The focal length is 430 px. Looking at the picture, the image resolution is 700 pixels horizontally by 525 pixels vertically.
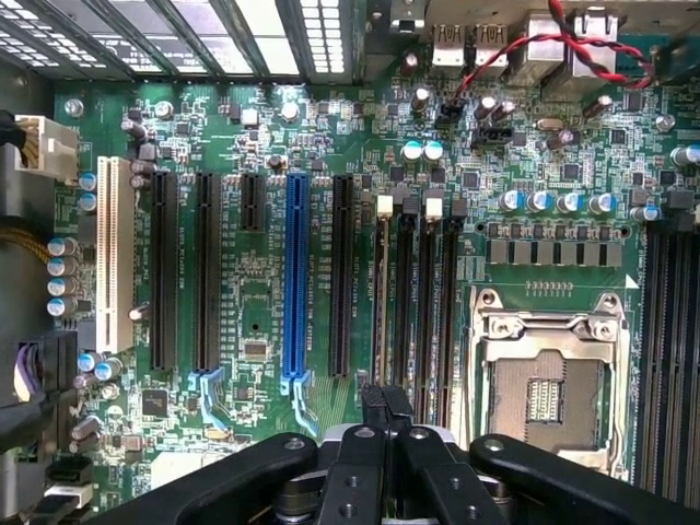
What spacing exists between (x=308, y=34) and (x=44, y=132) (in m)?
0.118

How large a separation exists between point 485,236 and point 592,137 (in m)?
0.067

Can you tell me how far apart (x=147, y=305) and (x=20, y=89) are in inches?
4.33

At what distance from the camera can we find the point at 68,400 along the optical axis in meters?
0.197

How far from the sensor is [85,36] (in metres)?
0.159

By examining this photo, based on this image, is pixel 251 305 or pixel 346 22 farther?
pixel 251 305

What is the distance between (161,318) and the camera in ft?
0.642

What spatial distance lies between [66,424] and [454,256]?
0.195 m

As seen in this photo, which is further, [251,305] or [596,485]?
[251,305]

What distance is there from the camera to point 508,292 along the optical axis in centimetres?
19.9

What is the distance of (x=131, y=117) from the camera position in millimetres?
198

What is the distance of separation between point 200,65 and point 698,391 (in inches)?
10.53

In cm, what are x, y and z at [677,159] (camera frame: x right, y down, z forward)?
(15.0, -4.9, 19.4)

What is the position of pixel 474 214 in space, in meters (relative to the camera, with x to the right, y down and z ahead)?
(0.057, -0.024, 0.198)

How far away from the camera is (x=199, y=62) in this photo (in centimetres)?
18.2

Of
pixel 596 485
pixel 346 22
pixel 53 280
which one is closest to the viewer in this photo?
pixel 596 485

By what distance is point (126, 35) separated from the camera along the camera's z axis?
157 millimetres

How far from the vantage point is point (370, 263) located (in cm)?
19.9

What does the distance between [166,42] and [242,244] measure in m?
0.087

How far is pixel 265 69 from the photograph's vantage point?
18.5cm

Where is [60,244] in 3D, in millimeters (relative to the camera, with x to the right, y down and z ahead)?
(-131, -10, 193)

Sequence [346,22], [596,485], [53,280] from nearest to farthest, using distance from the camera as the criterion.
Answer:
[596,485] → [346,22] → [53,280]

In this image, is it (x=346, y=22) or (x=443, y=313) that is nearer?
(x=346, y=22)
